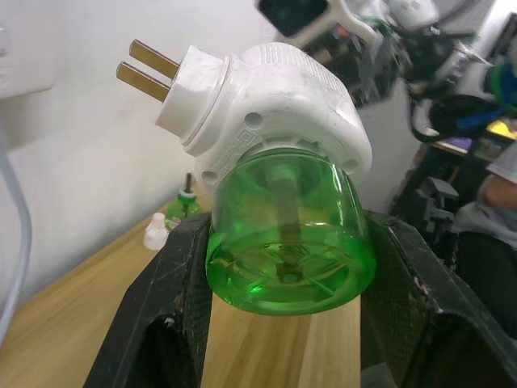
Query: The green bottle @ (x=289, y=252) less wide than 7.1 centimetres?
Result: yes
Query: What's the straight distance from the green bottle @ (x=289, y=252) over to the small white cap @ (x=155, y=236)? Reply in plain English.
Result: Roughly 31.3 centimetres.
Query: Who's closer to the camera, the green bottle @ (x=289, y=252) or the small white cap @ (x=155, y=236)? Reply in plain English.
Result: I'd say the green bottle.
